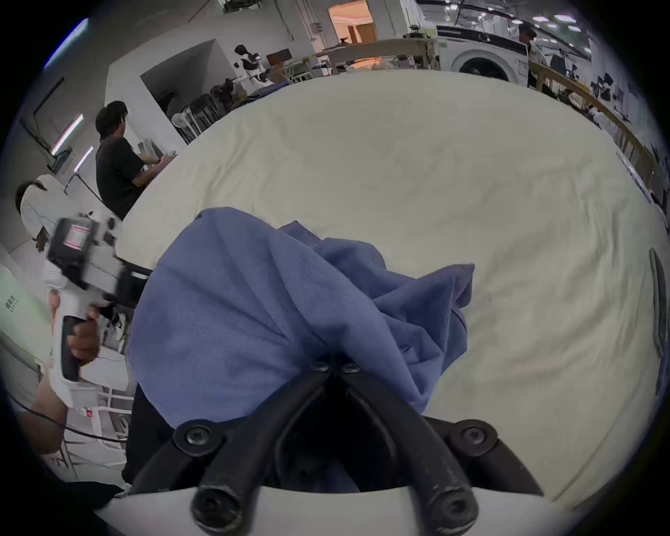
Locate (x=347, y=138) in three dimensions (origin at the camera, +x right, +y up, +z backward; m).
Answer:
(0.016, 0.175, -0.233)

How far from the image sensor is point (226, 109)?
3153mm

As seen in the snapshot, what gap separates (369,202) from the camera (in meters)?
0.166

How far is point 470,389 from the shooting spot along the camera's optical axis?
97 mm

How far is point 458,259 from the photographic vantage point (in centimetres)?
12.2

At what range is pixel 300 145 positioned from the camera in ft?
0.846

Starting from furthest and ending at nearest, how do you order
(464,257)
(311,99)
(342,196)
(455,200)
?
(311,99), (342,196), (455,200), (464,257)

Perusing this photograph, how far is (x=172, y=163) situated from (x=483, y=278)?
3.371 feet

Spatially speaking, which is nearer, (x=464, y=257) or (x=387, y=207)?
(x=464, y=257)

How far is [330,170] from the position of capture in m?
0.203

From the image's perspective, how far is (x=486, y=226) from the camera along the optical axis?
12.3 centimetres

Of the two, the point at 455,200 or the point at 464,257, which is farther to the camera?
the point at 455,200

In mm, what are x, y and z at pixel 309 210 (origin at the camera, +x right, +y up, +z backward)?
(-24, 55, -182)

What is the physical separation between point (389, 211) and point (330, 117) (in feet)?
0.884

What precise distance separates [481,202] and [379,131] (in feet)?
0.557

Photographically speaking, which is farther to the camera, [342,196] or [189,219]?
[189,219]

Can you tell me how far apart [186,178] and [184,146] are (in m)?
4.312

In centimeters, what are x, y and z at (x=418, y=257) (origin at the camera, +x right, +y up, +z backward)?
(5.9, 0.8, -13.2)

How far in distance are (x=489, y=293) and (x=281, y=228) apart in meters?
0.176

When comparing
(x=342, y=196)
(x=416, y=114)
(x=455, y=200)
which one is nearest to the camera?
(x=455, y=200)

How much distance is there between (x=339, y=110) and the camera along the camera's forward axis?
0.303m

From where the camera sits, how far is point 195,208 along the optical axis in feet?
0.861

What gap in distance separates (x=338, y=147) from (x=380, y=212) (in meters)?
0.132
